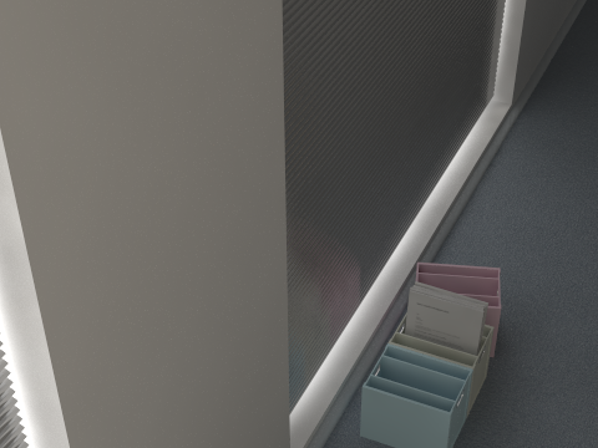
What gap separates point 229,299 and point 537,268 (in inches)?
65.8

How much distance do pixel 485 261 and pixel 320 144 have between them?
1.16m

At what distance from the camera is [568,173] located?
13.2 feet

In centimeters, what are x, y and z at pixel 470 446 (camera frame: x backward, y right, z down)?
(-297, 47, 61)

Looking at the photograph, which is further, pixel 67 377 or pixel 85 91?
pixel 67 377

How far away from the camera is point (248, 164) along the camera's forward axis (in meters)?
2.11

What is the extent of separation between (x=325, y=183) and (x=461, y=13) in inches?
41.5

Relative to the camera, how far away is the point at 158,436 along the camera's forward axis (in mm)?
2030

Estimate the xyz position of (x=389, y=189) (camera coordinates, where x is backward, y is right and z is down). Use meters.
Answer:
(-3.29, 0.27, -0.10)

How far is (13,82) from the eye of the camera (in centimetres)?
138

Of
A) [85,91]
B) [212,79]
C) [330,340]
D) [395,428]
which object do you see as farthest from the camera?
[330,340]

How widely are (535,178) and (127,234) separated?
2.52m

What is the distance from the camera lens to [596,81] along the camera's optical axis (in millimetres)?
4532

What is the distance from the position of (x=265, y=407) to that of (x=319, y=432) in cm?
47

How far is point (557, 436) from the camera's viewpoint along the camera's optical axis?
3.00m

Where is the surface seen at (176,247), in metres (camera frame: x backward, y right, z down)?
(-1.90, -0.21, 0.04)

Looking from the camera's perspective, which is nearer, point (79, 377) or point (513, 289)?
point (79, 377)

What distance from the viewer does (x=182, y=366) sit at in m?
2.05

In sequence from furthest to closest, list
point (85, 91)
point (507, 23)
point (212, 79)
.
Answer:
1. point (507, 23)
2. point (212, 79)
3. point (85, 91)

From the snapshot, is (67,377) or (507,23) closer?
(67,377)

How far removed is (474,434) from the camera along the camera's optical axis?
3.01 m

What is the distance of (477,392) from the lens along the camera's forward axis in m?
3.12

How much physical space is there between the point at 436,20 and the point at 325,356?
103 cm
